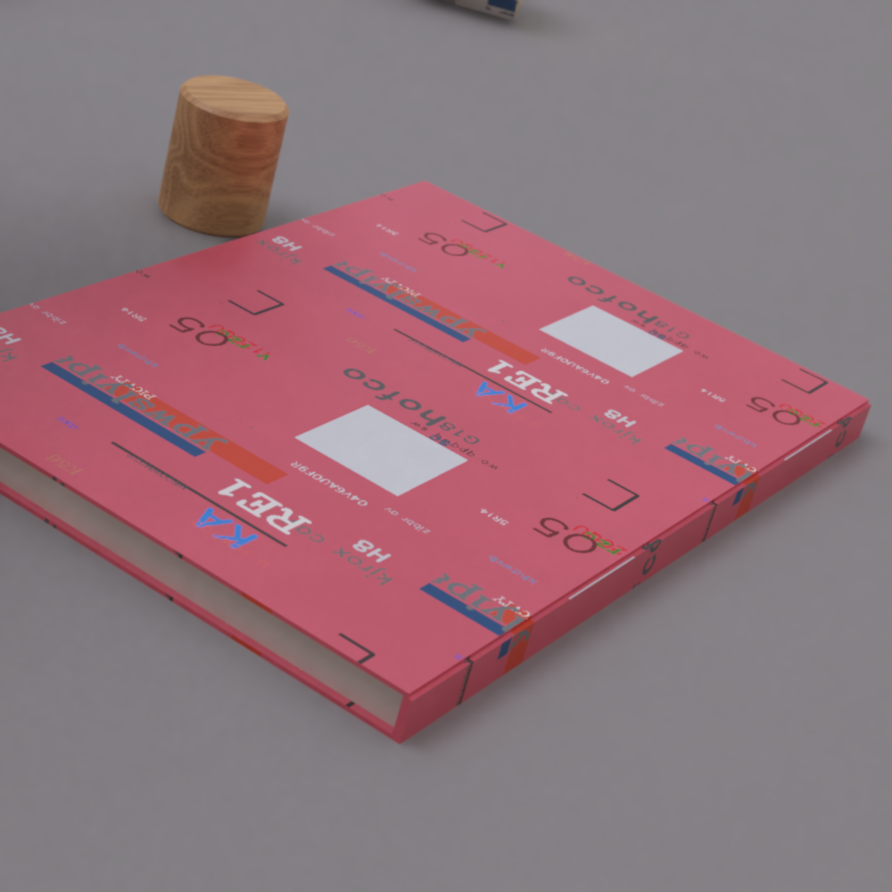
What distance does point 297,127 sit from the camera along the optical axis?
64.0 cm

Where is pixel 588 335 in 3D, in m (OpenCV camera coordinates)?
(0.035, -0.027, 0.534)

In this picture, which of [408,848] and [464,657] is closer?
[408,848]

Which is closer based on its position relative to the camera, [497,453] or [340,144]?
[497,453]

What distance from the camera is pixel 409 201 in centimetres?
58.2

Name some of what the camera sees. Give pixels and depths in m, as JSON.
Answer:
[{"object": "cylinder", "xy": [222, 156], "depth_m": 0.545}]

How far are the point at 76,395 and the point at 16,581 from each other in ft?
0.18

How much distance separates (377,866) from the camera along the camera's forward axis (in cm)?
35.5

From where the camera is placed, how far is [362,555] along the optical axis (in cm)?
41.8

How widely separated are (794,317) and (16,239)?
0.21 m

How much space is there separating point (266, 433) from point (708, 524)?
100 millimetres

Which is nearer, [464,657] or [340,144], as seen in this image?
[464,657]

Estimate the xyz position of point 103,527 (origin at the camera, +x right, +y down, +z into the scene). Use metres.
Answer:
(-0.065, 0.015, 0.415)

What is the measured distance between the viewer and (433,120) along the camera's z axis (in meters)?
0.67

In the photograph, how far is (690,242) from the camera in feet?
2.09

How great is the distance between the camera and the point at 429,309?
525 millimetres

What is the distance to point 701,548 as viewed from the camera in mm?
476

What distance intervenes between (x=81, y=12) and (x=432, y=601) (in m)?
0.34
